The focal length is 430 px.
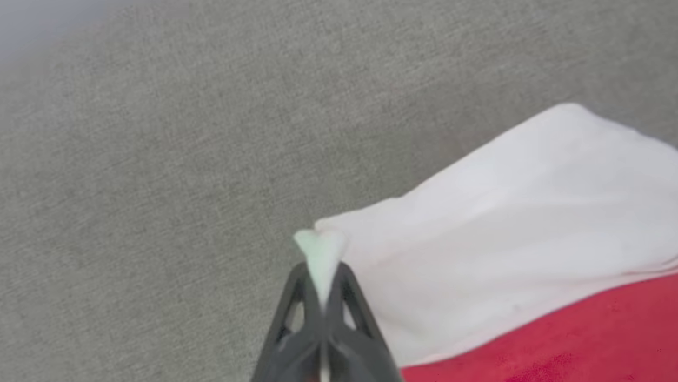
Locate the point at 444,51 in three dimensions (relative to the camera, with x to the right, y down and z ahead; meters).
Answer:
(0.051, -0.067, 0.211)

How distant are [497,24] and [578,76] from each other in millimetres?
45

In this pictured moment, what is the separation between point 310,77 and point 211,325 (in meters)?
0.13

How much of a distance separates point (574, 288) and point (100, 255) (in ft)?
0.74

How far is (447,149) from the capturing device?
0.20m

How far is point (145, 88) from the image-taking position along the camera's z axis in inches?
8.68

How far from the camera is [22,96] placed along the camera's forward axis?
22.7cm

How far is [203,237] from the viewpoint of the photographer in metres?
0.21

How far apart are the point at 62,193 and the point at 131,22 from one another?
98 millimetres

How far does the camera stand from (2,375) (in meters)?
0.21

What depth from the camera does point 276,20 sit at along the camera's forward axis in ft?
0.72

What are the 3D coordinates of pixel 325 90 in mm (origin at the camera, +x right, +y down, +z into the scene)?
(-7, -49, 213)

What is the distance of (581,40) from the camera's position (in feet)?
0.68

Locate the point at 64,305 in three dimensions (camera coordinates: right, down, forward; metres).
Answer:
(-0.142, 0.060, 0.212)

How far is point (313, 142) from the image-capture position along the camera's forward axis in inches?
8.29

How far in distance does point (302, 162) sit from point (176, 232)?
0.07 m

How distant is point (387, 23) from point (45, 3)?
26.5cm

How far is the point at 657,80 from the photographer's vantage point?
0.666 feet
